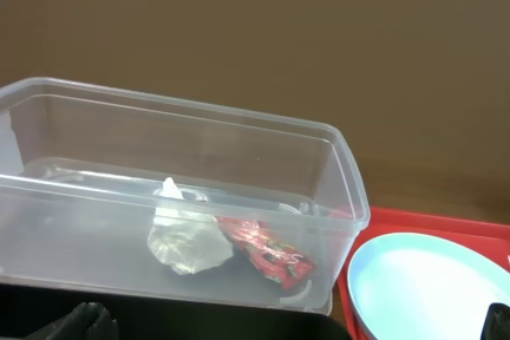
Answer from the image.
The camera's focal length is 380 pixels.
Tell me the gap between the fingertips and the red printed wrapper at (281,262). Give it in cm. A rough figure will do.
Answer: 19 cm
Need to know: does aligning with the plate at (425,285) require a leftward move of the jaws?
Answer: no
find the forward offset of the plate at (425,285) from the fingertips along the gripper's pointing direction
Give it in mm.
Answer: 223 mm
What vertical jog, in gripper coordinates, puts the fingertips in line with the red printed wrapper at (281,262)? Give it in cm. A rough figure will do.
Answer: 10 cm down
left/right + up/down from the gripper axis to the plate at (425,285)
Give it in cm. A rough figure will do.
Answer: 12 cm right and 18 cm down
